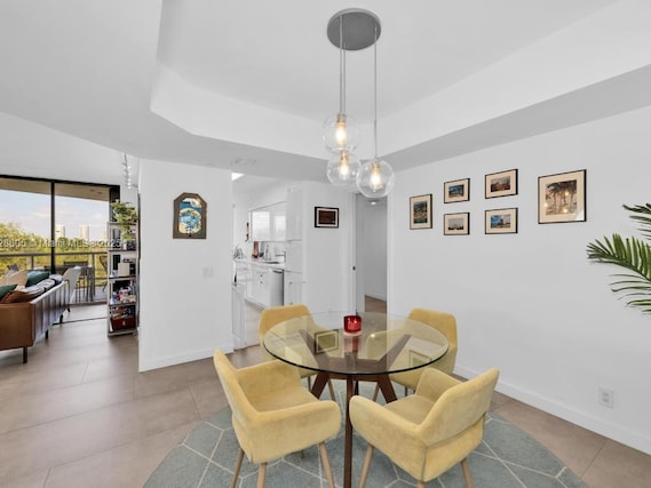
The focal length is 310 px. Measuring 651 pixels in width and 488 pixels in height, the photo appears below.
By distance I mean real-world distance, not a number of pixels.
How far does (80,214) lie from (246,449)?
7240mm

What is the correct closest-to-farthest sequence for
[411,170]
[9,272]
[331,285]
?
[411,170]
[331,285]
[9,272]

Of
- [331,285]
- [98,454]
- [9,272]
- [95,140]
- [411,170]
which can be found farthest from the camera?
[9,272]

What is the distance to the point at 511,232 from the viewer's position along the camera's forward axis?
106 inches

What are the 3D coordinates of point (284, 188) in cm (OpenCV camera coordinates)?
(-76, -105, 587)

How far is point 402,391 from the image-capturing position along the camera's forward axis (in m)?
2.83

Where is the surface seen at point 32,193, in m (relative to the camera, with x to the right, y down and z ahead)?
(-5.67, -0.98, 6.28)

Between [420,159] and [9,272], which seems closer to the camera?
[420,159]

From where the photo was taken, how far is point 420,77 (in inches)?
92.2

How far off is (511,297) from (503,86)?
173cm

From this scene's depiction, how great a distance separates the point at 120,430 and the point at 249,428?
5.30 ft

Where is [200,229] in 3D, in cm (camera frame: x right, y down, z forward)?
(-145, -17, 370)

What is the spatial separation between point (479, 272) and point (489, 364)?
0.86 m

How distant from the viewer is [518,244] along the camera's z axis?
2.64 metres

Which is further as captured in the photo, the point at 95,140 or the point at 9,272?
the point at 9,272

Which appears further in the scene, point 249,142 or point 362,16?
point 249,142

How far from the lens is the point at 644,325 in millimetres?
1970

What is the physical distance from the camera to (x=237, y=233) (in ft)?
27.6

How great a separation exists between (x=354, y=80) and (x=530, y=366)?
2.77 meters

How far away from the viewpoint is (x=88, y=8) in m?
1.33

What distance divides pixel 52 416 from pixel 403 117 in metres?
3.85

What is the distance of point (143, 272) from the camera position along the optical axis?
3.42 m

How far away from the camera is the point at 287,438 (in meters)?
1.40
